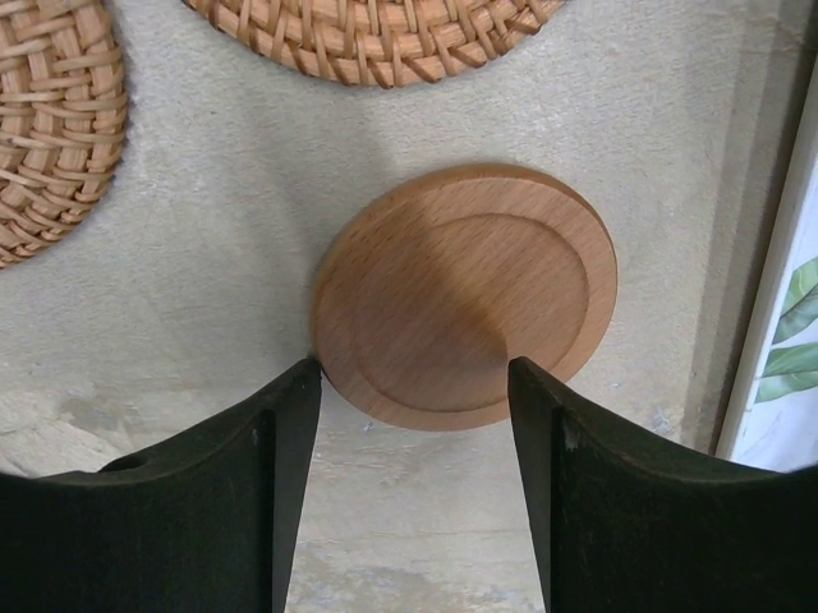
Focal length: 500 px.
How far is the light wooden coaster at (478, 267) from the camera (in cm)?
13.6
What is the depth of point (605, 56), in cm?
11.4
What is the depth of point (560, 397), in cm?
10.7
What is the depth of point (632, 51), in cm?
11.5
